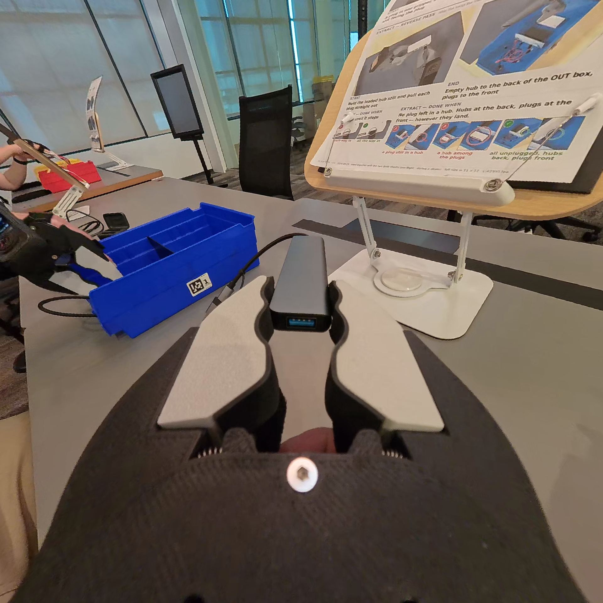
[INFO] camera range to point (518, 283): 377 mm.
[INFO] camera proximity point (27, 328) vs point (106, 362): Point (106, 362).
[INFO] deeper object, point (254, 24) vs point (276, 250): Point (254, 24).
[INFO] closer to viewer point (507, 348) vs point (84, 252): Point (507, 348).
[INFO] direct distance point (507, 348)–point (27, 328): 775 mm.
